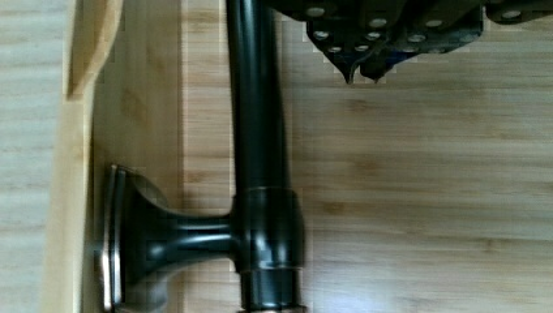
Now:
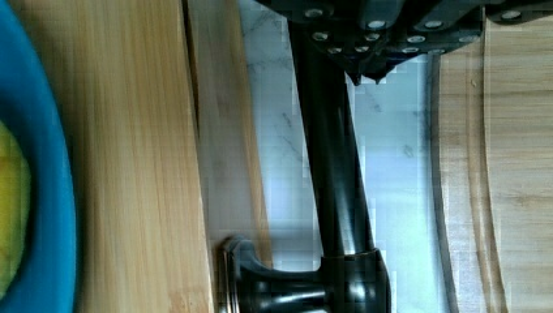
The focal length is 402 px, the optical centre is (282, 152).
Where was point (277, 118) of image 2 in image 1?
out of view
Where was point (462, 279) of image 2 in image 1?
out of view
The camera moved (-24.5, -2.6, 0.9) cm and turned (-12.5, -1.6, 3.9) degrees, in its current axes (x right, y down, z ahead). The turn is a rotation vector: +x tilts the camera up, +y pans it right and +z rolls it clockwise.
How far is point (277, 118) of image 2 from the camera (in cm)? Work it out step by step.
Match in image 1: out of view, so can't triangulate
Depth ≈ 23.7 cm
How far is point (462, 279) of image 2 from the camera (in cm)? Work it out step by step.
Match in image 1: out of view, so can't triangulate
Depth ≈ 21.3 cm
